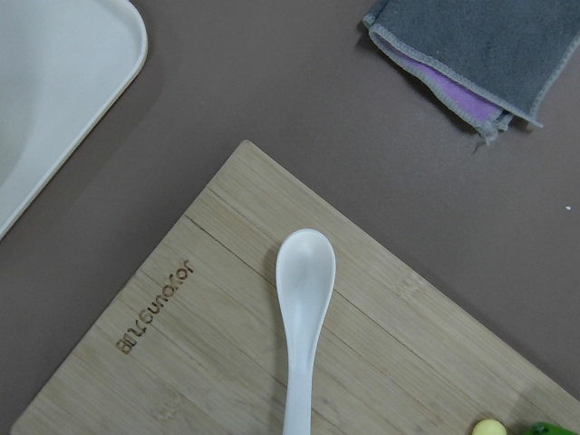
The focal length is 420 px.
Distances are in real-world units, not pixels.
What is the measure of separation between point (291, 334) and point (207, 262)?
2.74 inches

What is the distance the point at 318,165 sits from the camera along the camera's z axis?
0.287m

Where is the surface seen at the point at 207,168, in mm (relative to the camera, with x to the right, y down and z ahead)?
(-57, -33, 285)

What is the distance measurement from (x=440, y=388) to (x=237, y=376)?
5.09 inches

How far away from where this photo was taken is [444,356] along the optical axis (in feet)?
0.879

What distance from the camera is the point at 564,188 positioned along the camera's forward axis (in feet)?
0.954

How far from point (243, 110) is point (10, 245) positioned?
0.181 m

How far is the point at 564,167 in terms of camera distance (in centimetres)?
29.1

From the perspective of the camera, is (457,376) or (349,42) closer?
(457,376)

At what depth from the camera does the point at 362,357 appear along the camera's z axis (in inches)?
10.50

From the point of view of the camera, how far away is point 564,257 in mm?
288

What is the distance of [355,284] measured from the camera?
26.9 centimetres

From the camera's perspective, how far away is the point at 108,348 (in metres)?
0.264

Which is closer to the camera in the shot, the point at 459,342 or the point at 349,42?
the point at 459,342

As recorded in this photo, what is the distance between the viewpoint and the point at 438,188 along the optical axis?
288 millimetres

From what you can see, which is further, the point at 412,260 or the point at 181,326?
the point at 412,260

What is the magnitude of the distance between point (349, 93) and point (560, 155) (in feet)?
0.504

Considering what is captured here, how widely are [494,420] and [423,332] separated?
0.069 metres

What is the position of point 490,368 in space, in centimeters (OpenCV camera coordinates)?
(12.8, 9.8, 26.8)

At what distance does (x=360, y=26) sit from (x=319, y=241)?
0.157 m

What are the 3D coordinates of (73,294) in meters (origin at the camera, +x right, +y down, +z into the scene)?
(-0.145, 0.053, 0.279)
